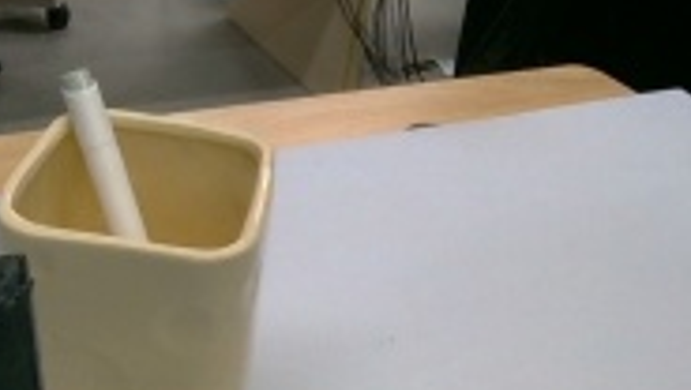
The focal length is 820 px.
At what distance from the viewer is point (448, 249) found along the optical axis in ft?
1.514

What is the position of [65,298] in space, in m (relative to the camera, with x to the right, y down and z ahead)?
(-0.086, 0.032, 0.246)

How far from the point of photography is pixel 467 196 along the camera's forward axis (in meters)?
0.512

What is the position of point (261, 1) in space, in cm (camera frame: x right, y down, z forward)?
(-21.8, -49.3, 211.2)

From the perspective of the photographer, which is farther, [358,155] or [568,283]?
[358,155]

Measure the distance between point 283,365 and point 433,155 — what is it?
23.2 cm

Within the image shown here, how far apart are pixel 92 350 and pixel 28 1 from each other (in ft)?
6.540

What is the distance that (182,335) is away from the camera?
0.254m

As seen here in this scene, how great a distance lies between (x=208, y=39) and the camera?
2.144m

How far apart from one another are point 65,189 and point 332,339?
0.149 metres

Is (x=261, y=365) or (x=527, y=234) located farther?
(x=527, y=234)

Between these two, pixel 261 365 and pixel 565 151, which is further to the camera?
pixel 565 151

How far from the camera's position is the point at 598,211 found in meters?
0.525

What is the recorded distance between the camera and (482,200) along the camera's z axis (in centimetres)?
51.2

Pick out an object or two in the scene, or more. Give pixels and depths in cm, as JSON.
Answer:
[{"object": "stick", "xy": [99, 155], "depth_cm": 27.8}, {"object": "cup", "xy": [140, 290], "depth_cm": 24.4}]

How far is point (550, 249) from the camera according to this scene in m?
0.479

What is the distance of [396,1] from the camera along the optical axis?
189.3 cm

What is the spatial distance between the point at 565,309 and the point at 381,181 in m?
0.140
